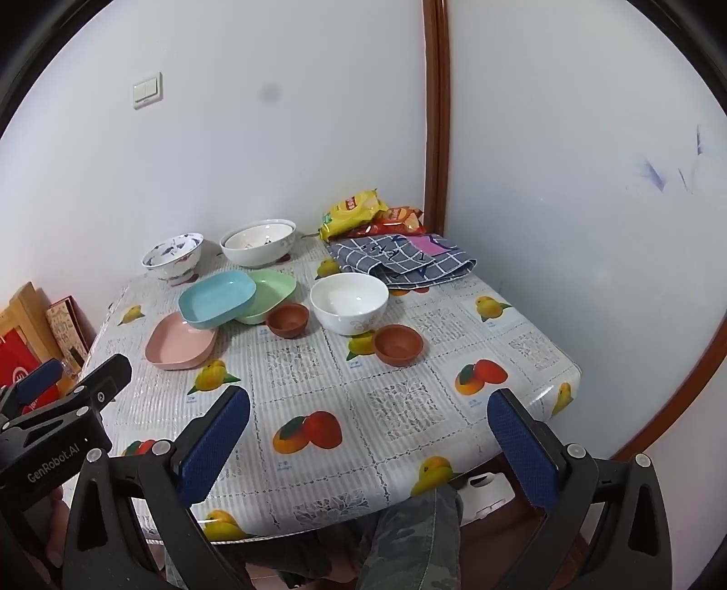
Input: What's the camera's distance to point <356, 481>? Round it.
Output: Approximately 26cm.
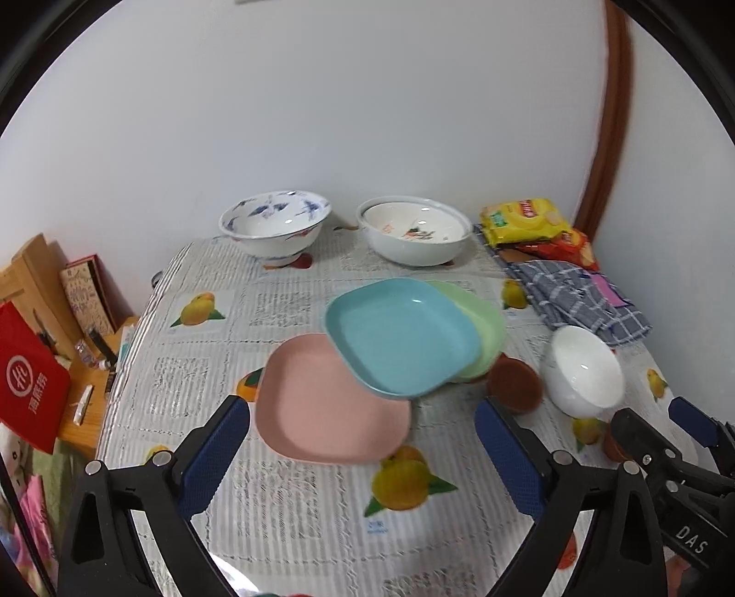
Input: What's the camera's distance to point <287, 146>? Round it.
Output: Approximately 43cm.
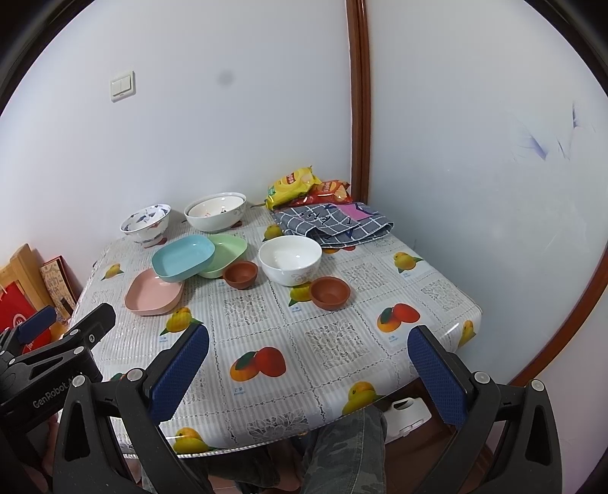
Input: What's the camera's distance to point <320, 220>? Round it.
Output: Approximately 62cm.
